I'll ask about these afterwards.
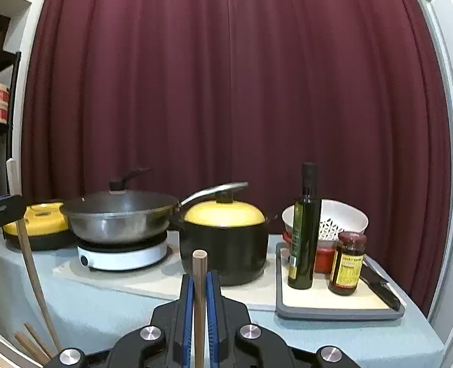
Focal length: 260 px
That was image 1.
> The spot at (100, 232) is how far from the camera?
54 centimetres or so.
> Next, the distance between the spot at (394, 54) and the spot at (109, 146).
The distance is about 112 centimetres.
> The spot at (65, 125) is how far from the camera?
That's 99 centimetres.
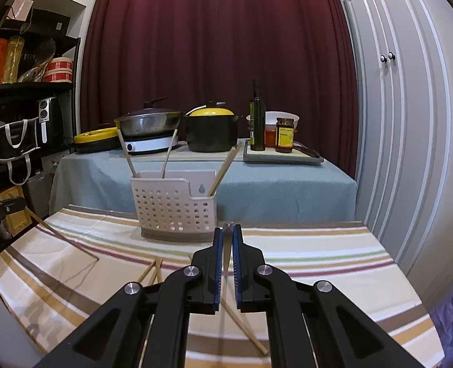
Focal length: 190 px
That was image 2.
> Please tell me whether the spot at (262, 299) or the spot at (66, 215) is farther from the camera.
It's the spot at (66, 215).
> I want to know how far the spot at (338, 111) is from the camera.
Approximately 78 centimetres.
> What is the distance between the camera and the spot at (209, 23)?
It's 84 centimetres away.
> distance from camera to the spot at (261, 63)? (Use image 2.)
I'd estimate 91 centimetres.
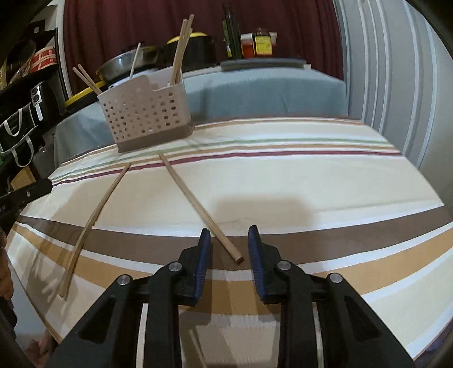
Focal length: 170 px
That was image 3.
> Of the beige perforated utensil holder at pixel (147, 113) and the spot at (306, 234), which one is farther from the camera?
I'd go with the beige perforated utensil holder at pixel (147, 113).
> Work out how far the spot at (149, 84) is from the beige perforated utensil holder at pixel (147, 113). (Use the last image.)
Roughly 6 centimetres.
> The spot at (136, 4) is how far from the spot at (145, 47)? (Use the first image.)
Straight line: 26 centimetres.
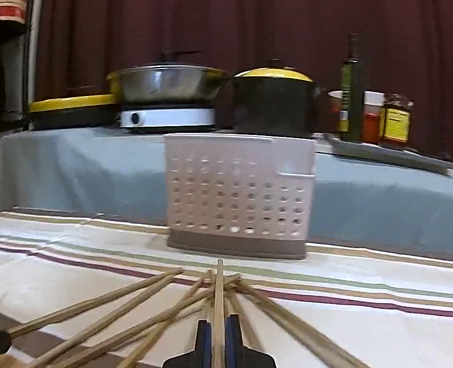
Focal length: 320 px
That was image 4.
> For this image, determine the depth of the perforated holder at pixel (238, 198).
Somewhere near 38 centimetres.
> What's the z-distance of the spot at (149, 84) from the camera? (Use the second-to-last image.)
24 centimetres.
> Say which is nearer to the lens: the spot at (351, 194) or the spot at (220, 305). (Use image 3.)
The spot at (220, 305) is nearer.
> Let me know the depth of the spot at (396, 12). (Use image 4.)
Looks like 89 centimetres.
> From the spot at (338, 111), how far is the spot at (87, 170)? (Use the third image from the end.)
Looks like 119 centimetres.
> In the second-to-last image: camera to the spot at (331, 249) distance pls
Its depth is about 11 centimetres.
